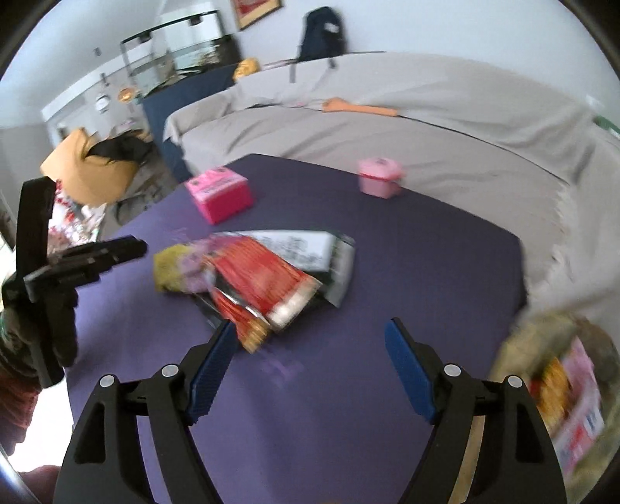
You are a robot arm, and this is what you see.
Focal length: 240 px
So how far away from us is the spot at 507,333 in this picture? Its depth is about 14.9 cm.
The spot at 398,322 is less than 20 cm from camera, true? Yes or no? yes
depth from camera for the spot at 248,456 Roughly 11.7 cm.
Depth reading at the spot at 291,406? Maybe 14.3 cm.
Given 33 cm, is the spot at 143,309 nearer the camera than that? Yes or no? yes
